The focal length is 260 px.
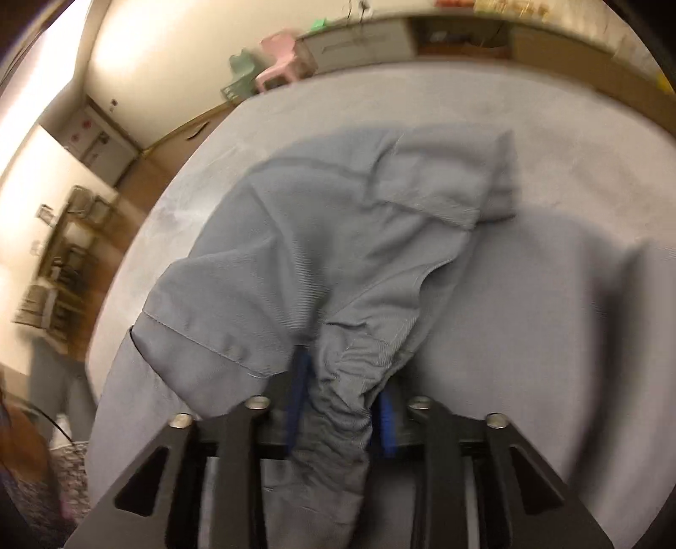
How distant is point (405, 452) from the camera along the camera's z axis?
0.207ft

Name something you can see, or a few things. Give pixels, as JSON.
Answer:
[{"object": "pink chair", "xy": [279, 59]}, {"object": "table", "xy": [549, 127]}, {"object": "garment", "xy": [338, 262]}]
